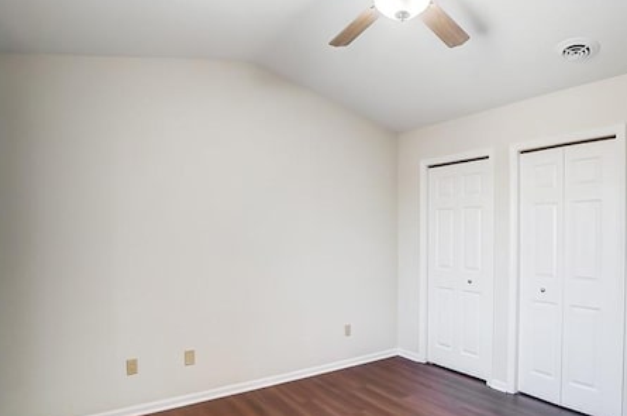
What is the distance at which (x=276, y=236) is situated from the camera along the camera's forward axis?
12.7 ft

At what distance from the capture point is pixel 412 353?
431 cm

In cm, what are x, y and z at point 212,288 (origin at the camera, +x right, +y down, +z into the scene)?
(-82, 67, 357)

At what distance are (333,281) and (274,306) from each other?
658mm

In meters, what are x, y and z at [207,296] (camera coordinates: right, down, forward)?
(-0.85, 0.74, 3.55)

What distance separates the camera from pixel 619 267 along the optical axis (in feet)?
8.67

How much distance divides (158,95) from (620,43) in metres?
3.22

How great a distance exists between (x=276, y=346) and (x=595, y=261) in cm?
271

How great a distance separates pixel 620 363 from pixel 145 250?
353 centimetres

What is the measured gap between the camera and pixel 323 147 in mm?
4183

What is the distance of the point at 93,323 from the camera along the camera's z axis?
10.5 feet

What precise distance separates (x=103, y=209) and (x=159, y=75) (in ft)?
3.65

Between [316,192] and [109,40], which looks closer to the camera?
[109,40]

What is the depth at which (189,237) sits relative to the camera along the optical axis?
3510mm

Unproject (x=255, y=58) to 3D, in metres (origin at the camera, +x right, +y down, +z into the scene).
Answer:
(-0.46, -1.23, 3.71)

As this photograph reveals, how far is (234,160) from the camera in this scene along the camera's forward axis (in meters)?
3.74

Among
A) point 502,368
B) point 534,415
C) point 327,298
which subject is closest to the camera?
point 534,415

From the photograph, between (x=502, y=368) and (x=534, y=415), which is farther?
(x=502, y=368)

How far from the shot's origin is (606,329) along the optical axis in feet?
8.85

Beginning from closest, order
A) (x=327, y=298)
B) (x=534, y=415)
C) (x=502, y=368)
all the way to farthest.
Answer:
(x=534, y=415)
(x=502, y=368)
(x=327, y=298)

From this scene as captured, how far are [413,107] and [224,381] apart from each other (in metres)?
2.95

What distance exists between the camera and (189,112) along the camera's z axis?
3592 millimetres

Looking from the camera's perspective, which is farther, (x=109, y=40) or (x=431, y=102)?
(x=431, y=102)
